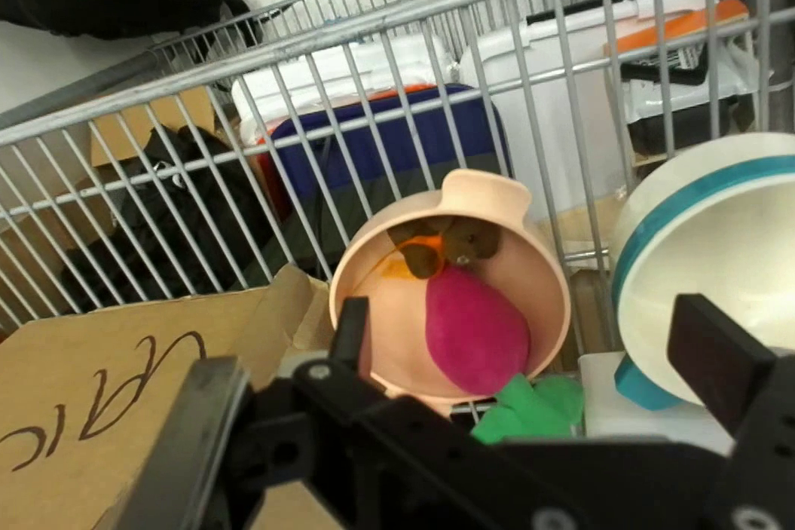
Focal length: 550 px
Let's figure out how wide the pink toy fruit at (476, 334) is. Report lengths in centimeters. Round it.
7 cm or so.

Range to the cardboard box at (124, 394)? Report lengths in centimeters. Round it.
I'd say 29 cm.

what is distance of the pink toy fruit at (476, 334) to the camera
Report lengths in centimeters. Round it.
I'd say 29 cm.

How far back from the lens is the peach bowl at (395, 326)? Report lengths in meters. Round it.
Approximately 0.31 m.

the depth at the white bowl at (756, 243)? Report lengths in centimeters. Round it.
I'd say 27 cm.

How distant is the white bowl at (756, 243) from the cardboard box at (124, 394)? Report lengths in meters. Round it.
approx 0.33 m

